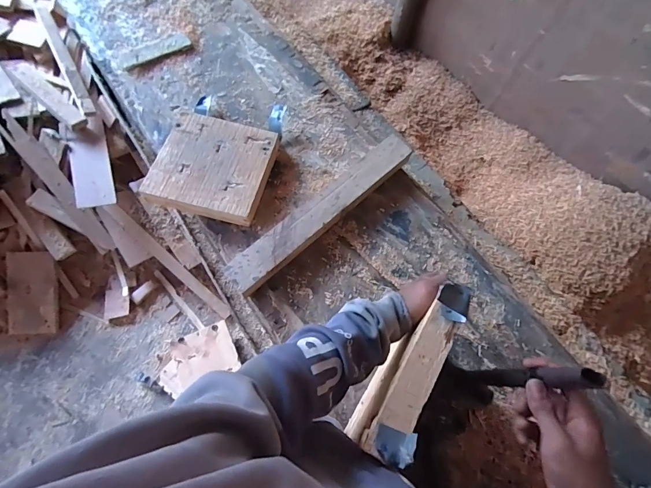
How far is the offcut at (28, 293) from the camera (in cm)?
125.8
